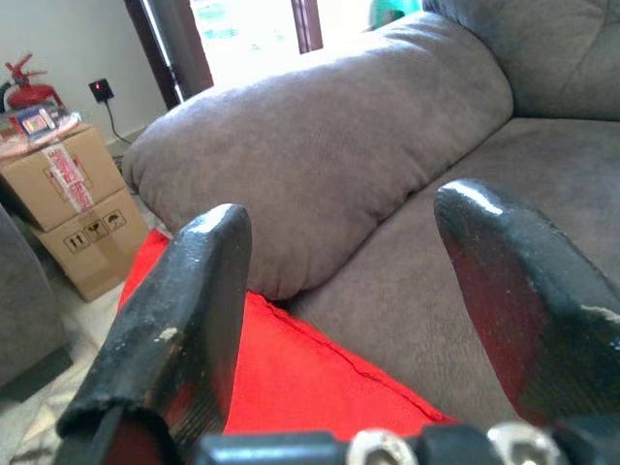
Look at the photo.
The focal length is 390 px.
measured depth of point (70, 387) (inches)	34.8
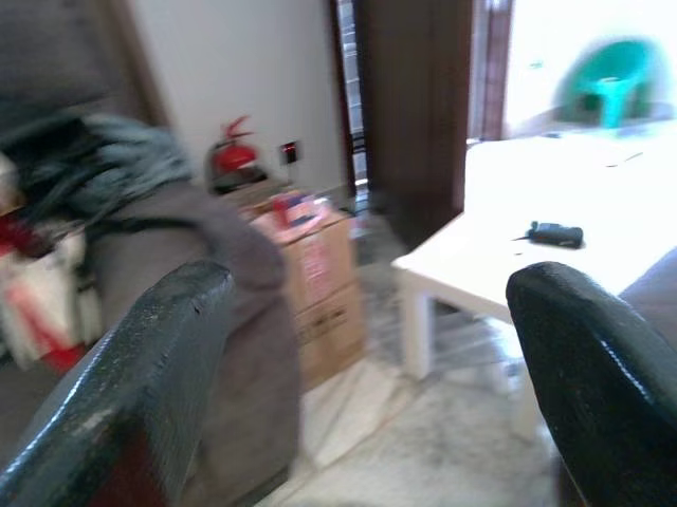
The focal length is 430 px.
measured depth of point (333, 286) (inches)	41.2
